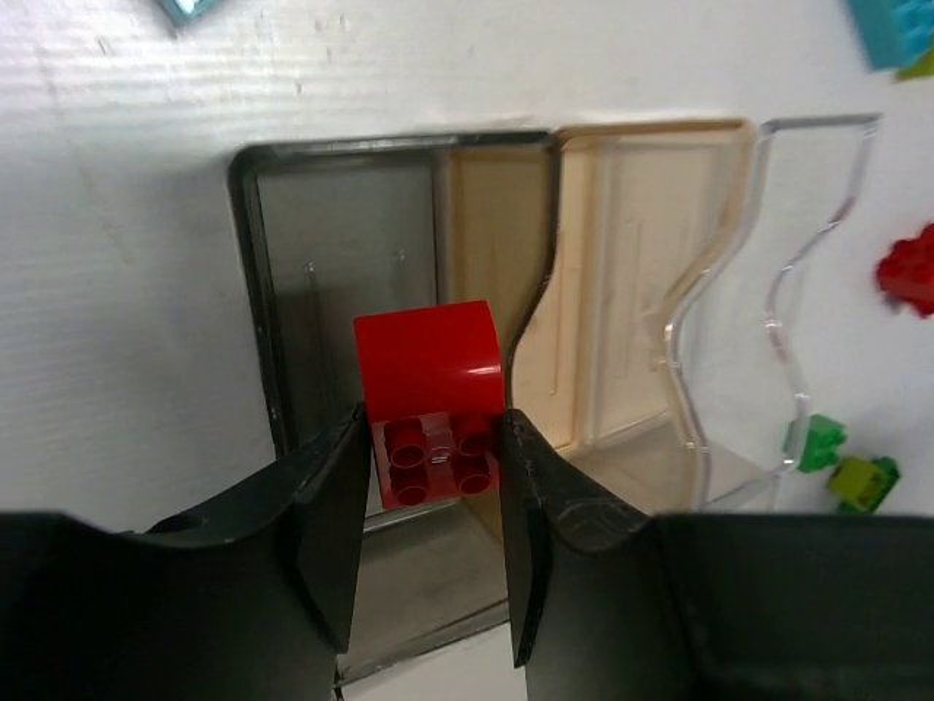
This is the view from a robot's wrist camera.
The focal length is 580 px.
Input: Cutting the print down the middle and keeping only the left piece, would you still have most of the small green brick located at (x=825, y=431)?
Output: No.
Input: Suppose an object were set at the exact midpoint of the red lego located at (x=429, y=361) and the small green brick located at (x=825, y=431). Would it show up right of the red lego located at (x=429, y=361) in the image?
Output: Yes.
